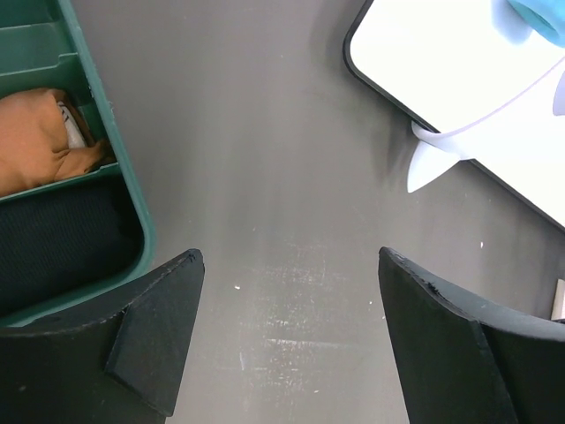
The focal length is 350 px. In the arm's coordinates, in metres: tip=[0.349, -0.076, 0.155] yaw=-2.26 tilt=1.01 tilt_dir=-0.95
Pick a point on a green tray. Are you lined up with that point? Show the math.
Green tray: at (97, 97)
Spot straight below the gripper: (224, 250)
Offset right in the image ≈ -0.084 m
Offset up in the image ≈ 0.078 m
Image right, in the arm's axes = (cos(yaw), sin(yaw)) = (cos(-2.26), sin(-2.26)) = (-0.636, -0.772)
Image up, in the arm's axes = (-sin(yaw), cos(yaw)) = (0.772, -0.636)
Move = offset right · image right + offset up · image up = -0.084 · (-0.636, -0.772) + 0.078 · (0.772, -0.636) = (0.114, 0.015) m
Target = tip + move = (0.349, -0.076) + (0.114, 0.015) = (0.463, -0.061) m
Distance to move = √(0.114² + 0.015²) = 0.115 m
Lined up (within 0.02 m)? 0.115 ≥ 0.02, so no
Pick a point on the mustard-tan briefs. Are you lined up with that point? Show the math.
Mustard-tan briefs: at (35, 132)
Spot straight below the gripper: (224, 250)
Offset right in the image ≈ -0.113 m
Offset up in the image ≈ 0.061 m
Image right, in the arm's axes = (cos(yaw), sin(yaw)) = (cos(-2.26), sin(-2.26)) = (-0.636, -0.772)
Image up, in the arm's axes = (-sin(yaw), cos(yaw)) = (0.772, -0.636)
Move = offset right · image right + offset up · image up = -0.113 · (-0.636, -0.772) + 0.061 · (0.772, -0.636) = (0.119, 0.048) m
Target = tip + move = (0.349, -0.076) + (0.119, 0.048) = (0.468, -0.028) m
Distance to move = √(0.119² + 0.048²) = 0.128 m
Lined up (within 0.02 m)? 0.128 ≥ 0.02, so no
